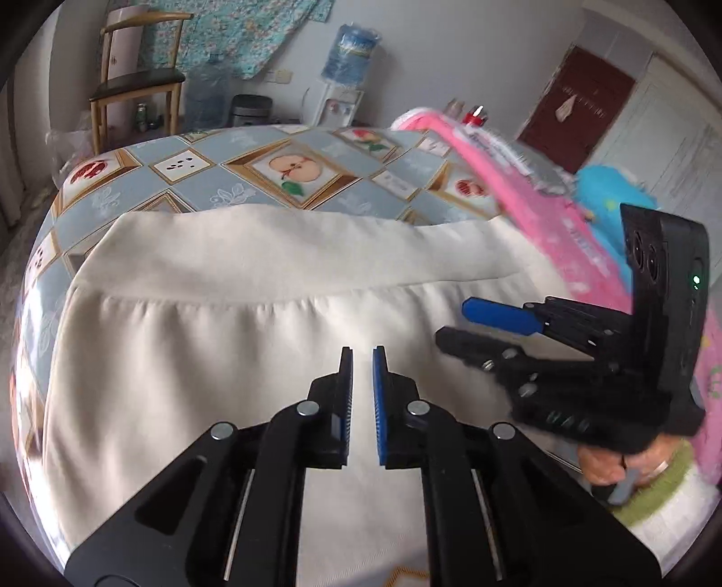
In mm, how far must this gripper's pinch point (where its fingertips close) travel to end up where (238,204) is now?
207

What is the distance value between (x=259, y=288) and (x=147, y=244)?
0.330 feet

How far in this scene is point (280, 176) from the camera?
0.300m

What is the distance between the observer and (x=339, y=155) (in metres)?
0.379

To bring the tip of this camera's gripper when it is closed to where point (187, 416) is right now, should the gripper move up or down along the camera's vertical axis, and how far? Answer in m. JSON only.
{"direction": "down", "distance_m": 0.031}

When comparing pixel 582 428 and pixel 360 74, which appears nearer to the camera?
pixel 582 428

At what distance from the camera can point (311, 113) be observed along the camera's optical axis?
4.754 ft

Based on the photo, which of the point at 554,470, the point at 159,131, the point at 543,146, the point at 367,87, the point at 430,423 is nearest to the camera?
the point at 554,470

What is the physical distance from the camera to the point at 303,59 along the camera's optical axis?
123.9cm

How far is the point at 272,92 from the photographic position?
4.383ft

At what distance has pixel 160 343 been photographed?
129 millimetres

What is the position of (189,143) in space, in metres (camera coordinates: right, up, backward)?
(-0.234, 0.199, -0.285)

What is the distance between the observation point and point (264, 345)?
0.527 feet

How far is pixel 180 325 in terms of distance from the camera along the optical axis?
0.143m

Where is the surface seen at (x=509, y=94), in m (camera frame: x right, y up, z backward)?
(1.367, 1.818, -1.827)

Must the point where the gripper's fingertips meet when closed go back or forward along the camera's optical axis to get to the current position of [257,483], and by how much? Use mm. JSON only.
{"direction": "back", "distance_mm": 82}

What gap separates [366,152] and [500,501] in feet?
1.498

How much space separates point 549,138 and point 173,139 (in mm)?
3256

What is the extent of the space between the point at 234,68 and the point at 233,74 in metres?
0.043

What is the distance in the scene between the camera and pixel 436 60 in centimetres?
139.7

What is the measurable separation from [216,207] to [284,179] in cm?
9.6

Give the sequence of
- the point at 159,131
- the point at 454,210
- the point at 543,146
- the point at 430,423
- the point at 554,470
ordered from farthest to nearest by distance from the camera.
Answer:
the point at 543,146 → the point at 159,131 → the point at 454,210 → the point at 430,423 → the point at 554,470

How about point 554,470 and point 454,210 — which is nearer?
point 554,470

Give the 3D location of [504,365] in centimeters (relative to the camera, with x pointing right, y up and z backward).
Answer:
(8.6, -4.5, -14.8)

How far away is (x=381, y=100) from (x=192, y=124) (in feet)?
4.003

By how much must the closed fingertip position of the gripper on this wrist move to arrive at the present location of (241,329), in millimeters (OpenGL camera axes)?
(-74, 11, -30)

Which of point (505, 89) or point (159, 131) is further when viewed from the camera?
point (505, 89)
